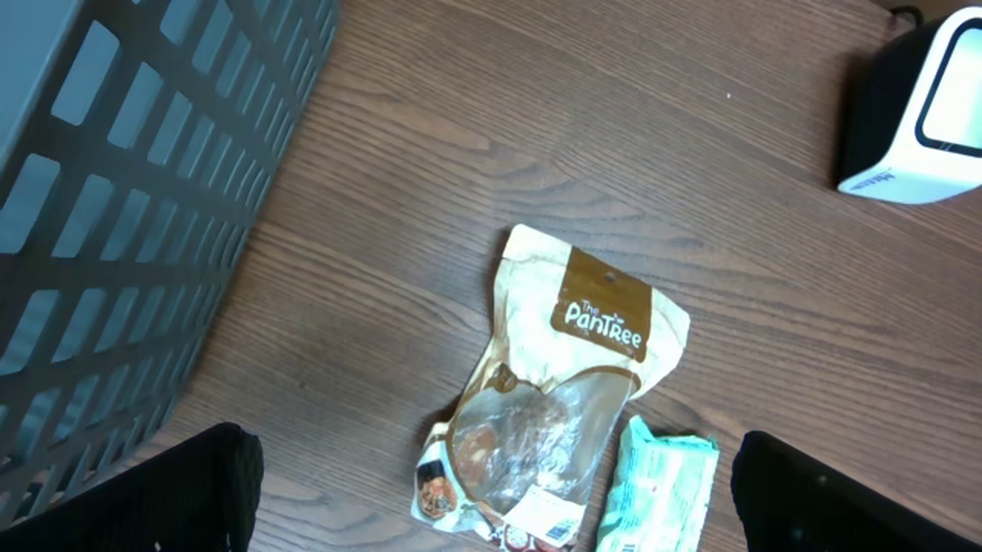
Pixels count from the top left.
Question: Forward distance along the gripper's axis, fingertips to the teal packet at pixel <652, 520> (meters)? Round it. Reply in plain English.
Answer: The remaining forward travel before the fingers are even with the teal packet at pixel <652, 520> is 0.17 meters.

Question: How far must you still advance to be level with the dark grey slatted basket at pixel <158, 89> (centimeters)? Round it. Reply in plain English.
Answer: The fingertips would draw level with the dark grey slatted basket at pixel <158, 89> after a forward move of 11 centimeters.

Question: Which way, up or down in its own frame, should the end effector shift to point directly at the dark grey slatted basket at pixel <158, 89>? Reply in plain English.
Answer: In the gripper frame, pointing straight at the dark grey slatted basket at pixel <158, 89> requires the gripper to move up.

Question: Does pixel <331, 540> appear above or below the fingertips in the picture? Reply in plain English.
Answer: In the picture, pixel <331, 540> is below the fingertips.

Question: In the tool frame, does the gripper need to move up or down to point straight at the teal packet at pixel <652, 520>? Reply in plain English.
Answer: For pointing at the teal packet at pixel <652, 520>, the required vertical shift in the gripper frame is down.

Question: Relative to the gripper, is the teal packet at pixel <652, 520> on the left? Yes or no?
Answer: no

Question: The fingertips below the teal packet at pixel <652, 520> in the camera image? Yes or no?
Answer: No.

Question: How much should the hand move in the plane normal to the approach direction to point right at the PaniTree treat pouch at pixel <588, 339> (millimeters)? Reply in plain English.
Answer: To center the PaniTree treat pouch at pixel <588, 339> on the tool axis, the gripper moves 63 millimeters right and 111 millimeters down.

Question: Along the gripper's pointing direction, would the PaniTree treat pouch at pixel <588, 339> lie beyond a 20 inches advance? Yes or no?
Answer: no

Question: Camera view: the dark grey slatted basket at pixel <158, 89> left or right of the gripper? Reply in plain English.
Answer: With the gripper as reference, the dark grey slatted basket at pixel <158, 89> sits to the left.

